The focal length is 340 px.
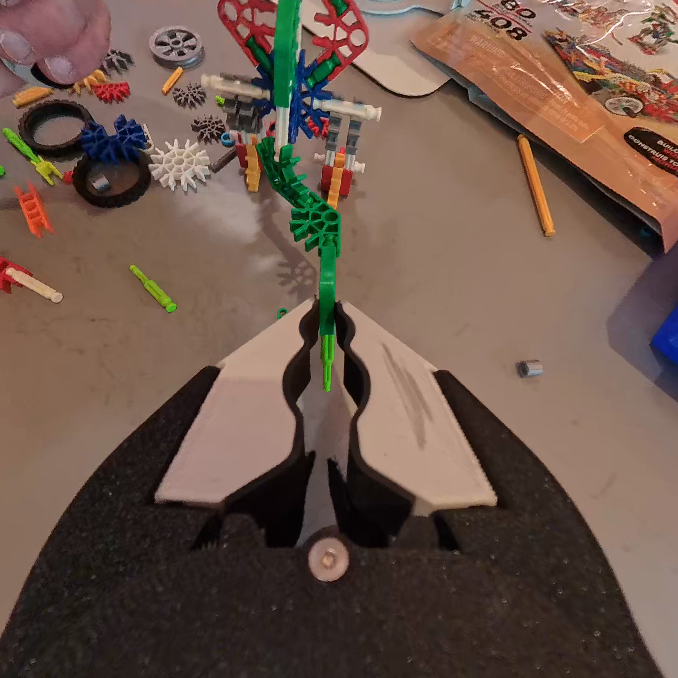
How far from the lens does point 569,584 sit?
5.3cm

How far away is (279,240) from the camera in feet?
0.72

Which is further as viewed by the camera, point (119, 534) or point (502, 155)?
point (502, 155)

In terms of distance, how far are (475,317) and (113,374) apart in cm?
21.1

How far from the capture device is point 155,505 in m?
0.06

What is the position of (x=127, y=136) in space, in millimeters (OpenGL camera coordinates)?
(-136, 130, -217)

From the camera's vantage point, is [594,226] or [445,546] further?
[594,226]

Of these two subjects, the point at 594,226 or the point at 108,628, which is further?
the point at 594,226

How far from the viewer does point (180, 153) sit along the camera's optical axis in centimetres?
22.8

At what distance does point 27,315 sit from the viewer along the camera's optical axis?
0.19 meters

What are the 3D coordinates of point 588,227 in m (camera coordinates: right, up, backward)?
(0.174, 0.078, -0.245)

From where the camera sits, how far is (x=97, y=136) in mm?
216

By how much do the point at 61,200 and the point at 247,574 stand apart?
260mm

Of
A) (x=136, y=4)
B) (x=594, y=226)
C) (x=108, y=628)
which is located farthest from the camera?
(x=136, y=4)

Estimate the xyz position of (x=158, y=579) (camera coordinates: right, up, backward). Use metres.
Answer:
(-0.026, -0.034, -0.048)

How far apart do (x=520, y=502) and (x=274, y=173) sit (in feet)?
0.57

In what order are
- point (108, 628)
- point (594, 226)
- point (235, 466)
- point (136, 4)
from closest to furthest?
1. point (108, 628)
2. point (235, 466)
3. point (594, 226)
4. point (136, 4)

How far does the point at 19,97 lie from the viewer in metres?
0.23

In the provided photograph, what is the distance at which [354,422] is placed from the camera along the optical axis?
80 mm

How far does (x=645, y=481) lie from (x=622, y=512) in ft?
0.08

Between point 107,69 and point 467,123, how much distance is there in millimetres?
269

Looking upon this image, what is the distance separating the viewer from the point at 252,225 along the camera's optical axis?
0.724 feet

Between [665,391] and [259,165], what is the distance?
0.28 m
